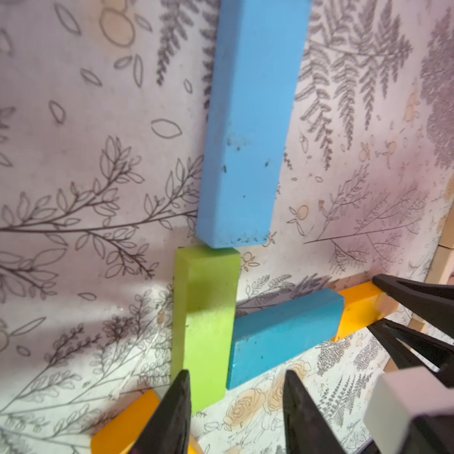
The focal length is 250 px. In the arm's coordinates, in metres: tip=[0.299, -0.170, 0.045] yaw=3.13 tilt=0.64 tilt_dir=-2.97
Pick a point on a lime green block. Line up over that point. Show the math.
Lime green block: at (207, 268)
Where the gripper would land: (212, 345)
Error right in the image ≈ -0.001 m
Error up in the image ≈ 0.035 m
Image right, in the arm's axes = (cos(yaw), sin(yaw)) = (cos(3.13), sin(3.13)) = (-1.000, 0.012)
Image up, in the arm's axes = (-sin(yaw), cos(yaw)) = (-0.012, -1.000)
Move = error right × image right + error up × image up = -0.001 × (-1.000, 0.012) + 0.035 × (-0.012, -1.000) = (0.001, -0.035) m
New position = tip + move = (0.299, -0.170) + (0.001, -0.035) = (0.300, -0.205) m
Length of the move = √(0.001² + (-0.035)²) = 0.035 m
Lined up already (within 0.02 m)? 0.035 ≥ 0.02, so no
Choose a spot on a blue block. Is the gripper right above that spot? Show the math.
Blue block: at (262, 27)
Where the gripper would land: (212, 345)
Error right in the image ≈ 0.019 m
Error up in the image ≈ 0.109 m
Image right, in the arm's axes = (cos(yaw), sin(yaw)) = (cos(3.13), sin(3.13)) = (-1.000, 0.012)
Image up, in the arm's axes = (-sin(yaw), cos(yaw)) = (-0.012, -1.000)
Move = error right × image right + error up × image up = 0.019 × (-1.000, 0.012) + 0.109 × (-0.012, -1.000) = (-0.020, -0.109) m
New position = tip + move = (0.299, -0.170) + (-0.020, -0.109) = (0.279, -0.279) m
Length of the move = √((-0.020)² + (-0.109)²) = 0.111 m
Lined up (within 0.02 m)? 0.111 ≥ 0.02, so no
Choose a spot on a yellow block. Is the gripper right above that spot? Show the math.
Yellow block: at (366, 308)
Where the gripper would land: (212, 345)
Error right in the image ≈ 0.129 m
Error up in the image ≈ -0.035 m, after correcting for the viewing angle (in raw pixels, the point is above the landing spot)
Image right, in the arm's axes = (cos(yaw), sin(yaw)) = (cos(3.13), sin(3.13)) = (-1.000, 0.012)
Image up, in the arm's axes = (-sin(yaw), cos(yaw)) = (-0.012, -1.000)
Move = error right × image right + error up × image up = 0.129 × (-1.000, 0.012) + (-0.035) × (-0.012, -1.000) = (-0.129, 0.037) m
New position = tip + move = (0.299, -0.170) + (-0.129, 0.037) = (0.170, -0.133) m
Length of the move = √((-0.129)² + 0.037²) = 0.134 m
Lined up (within 0.02 m)? 0.134 ≥ 0.02, so no
